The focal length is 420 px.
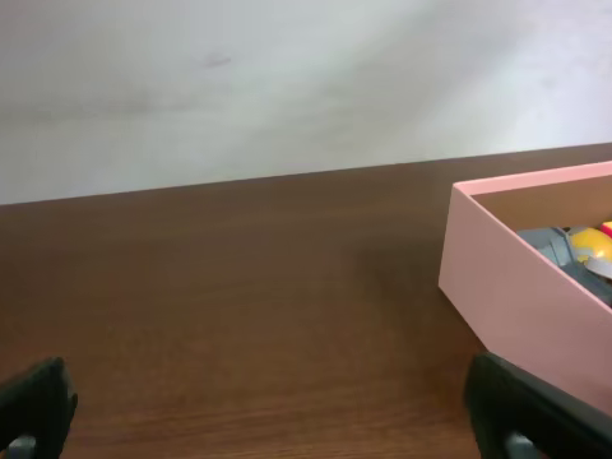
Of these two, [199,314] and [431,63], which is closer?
[199,314]

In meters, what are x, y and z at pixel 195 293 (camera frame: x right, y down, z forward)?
(-0.106, 0.062, 0.389)

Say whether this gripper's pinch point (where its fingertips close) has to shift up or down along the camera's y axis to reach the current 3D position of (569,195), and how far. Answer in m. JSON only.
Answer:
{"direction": "up", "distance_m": 0.061}

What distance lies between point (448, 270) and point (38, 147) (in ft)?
1.851

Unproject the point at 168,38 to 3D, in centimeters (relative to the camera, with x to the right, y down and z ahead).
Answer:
(-17.6, -24.5, 51.8)

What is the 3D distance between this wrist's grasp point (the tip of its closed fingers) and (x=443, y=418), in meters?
0.215

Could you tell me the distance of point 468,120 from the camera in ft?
2.026

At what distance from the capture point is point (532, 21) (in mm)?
562

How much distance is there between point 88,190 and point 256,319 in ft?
1.321

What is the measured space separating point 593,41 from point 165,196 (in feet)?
2.042

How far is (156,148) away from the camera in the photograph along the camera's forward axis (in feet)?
1.917

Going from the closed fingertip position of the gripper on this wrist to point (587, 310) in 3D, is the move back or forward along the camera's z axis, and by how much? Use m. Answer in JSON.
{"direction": "forward", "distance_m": 0.123}

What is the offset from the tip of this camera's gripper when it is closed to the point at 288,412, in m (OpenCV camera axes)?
(-0.003, 0.088, 0.180)

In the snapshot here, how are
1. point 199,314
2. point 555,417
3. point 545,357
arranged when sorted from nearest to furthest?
point 555,417
point 545,357
point 199,314

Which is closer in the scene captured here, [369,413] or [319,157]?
[369,413]

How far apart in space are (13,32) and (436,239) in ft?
1.878

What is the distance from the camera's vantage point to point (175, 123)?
0.569 m

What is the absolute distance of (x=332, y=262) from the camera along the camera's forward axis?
1.386 feet

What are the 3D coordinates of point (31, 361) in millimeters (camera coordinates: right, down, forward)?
(-225, 108, 320)

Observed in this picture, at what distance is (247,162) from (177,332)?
0.325 meters

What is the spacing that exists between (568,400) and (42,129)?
0.656m

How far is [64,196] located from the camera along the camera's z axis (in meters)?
0.602

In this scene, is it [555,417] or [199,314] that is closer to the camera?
[555,417]

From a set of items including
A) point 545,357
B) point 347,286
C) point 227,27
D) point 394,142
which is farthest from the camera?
point 394,142

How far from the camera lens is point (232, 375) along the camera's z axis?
0.303m

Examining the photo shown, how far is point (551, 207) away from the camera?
0.353m

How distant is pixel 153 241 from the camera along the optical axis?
1.562 ft
